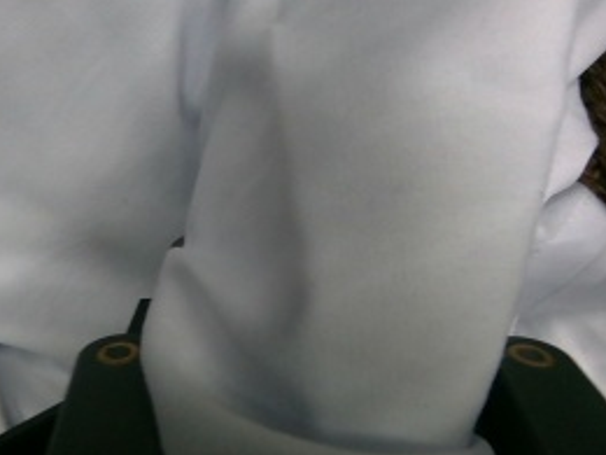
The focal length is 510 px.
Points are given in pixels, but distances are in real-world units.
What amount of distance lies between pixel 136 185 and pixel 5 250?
0.032 m

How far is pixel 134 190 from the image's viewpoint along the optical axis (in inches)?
4.28

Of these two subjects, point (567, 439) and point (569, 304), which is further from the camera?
point (569, 304)

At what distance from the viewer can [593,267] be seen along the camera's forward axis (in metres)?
0.124

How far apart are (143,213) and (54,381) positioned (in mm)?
44

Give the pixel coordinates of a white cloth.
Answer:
[362, 192]

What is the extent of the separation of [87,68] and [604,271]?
124 mm

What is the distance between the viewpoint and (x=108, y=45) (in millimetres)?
103

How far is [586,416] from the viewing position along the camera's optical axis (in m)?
0.066

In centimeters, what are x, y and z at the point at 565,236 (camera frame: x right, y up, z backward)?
(5.8, -0.2, -12.0)

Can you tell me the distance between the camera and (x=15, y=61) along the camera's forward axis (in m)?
0.102

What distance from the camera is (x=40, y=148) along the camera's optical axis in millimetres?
103

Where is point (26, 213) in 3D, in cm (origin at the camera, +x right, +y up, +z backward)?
(-6.1, 0.3, -10.5)

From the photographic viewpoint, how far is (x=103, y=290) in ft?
0.362

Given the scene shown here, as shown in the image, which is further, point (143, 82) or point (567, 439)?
point (143, 82)

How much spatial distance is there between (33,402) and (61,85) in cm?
7.1

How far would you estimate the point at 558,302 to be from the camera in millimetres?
121
